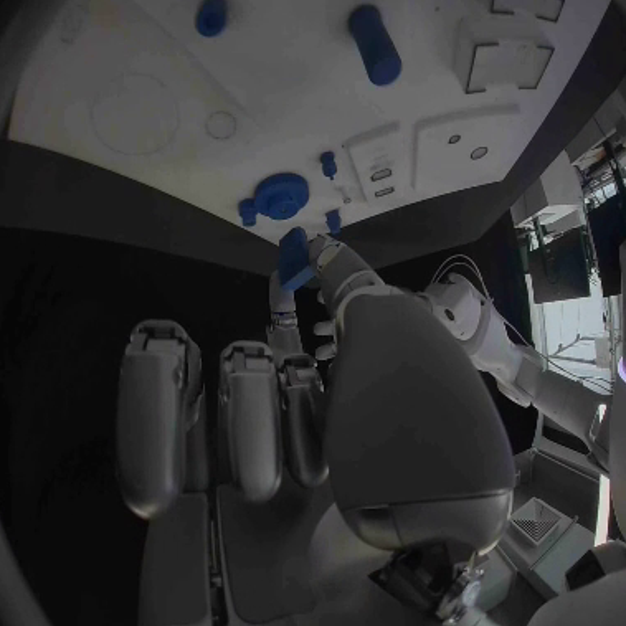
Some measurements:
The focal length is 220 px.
So how far away from us is the spot at [491, 314] in this picture? Use a full sentence. -> The estimated depth of the spot at [491, 314] from the camera is 12.9 inches.
Tell me the distance between the camera and the spot at [514, 299]. Use a full sentence. -> Measured from the camera, the spot at [514, 299] is 38.4 inches away.
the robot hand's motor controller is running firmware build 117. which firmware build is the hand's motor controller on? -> build 117
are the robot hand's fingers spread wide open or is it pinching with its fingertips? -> it's pinching with its fingertips, with the thumb and a finger brought together.
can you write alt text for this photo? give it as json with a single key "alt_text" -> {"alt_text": "wrist camera view of a grey robot hand pinching a small blue piece near a pale work surface with other blue parts on it"}
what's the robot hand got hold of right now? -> it's holding a small blue blocky piece between its thumb and a finger.
